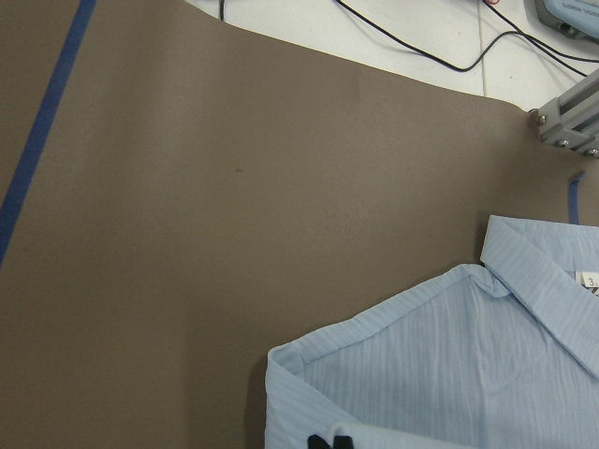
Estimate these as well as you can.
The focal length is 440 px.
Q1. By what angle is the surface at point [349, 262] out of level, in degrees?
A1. 0°

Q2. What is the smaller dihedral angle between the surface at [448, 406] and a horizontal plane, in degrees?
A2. 1°

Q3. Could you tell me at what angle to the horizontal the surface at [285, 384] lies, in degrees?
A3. 31°

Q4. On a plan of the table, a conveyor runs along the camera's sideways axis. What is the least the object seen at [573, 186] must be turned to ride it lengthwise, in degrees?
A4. 72°

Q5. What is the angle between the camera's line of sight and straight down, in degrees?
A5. 26°

